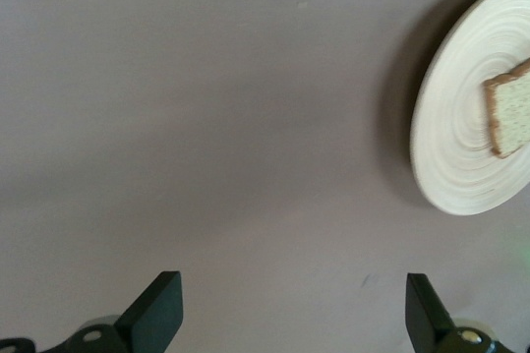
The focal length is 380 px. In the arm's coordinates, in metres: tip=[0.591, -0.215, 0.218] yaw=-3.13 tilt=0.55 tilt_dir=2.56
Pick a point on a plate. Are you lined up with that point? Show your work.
Plate: at (525, 19)
Where the gripper would land: (196, 141)
Error right in the picture ≈ 0.392 m
Error up in the picture ≈ 0.091 m
Picture right, in the arm's axes = (cos(yaw), sin(yaw)) = (cos(-3.13), sin(-3.13)) = (-1.000, -0.012)
Picture up, in the arm's axes = (-sin(yaw), cos(yaw)) = (0.012, -1.000)
Move = error right × picture right + error up × picture up = 0.392 × (-1.000, -0.012) + 0.091 × (0.012, -1.000) = (-0.391, -0.096) m
Goal = tip + move = (0.591, -0.215) + (-0.391, -0.096) = (0.200, -0.311) m
Distance to move = √((-0.391)² + (-0.096)²) = 0.403 m
Lined up (within 0.02 m)? 0.403 ≥ 0.02, so no
